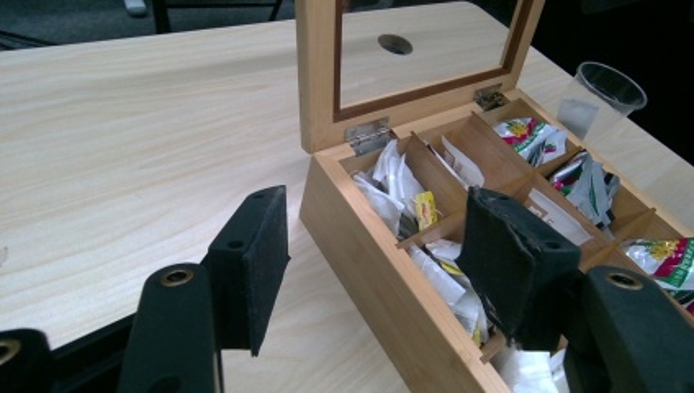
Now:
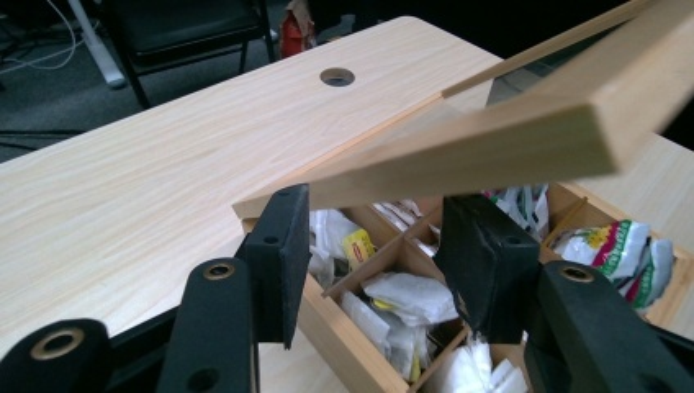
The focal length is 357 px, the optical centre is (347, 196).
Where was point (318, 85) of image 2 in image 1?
[375, 48]
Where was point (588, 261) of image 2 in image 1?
[650, 270]
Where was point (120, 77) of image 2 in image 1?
[141, 5]
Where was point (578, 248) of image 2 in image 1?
[639, 256]
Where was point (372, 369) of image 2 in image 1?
[445, 329]
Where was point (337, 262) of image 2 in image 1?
[404, 219]
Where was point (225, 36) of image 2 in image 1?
out of view
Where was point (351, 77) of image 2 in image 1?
[408, 48]
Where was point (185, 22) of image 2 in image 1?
out of view
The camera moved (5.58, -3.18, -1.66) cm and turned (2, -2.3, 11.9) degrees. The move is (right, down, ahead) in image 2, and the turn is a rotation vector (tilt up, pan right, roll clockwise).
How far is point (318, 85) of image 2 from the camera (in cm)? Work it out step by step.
Same point in image 1: (375, 48)
Lens distortion: small
With the camera's turn undone = (375, 48) rotated by (-2, 2.3, -11.9) degrees = (359, 58)
Parallax in x = 359 − 318 = 41 px
Pixels from centre = 359 − 347 = 12 px
Depth = (focal length × move right − pixels from centre × move ahead) / parallax = (357 × 5.58 − 12 × (-1.66)) / 41 = (1992.06 − (-19.92)) / 41 = 2011.98 / 41 = 49.1 cm
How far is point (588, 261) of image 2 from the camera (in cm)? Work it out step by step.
Same point in image 1: (650, 270)
Lens distortion: small
With the camera's turn undone = (650, 270) rotated by (-2, 2.3, -11.9) degrees = (688, 217)
Parallax in x = 688 − 588 = 100 px
Pixels from centre = 688 − 347 = 341 px
Depth = (focal length × move right − pixels from centre × move ahead) / parallax = (357 × 5.58 − 341 × (-1.66)) / 100 = (1992.06 − (-566.06)) / 100 = 2558.12 / 100 = 25.6 cm
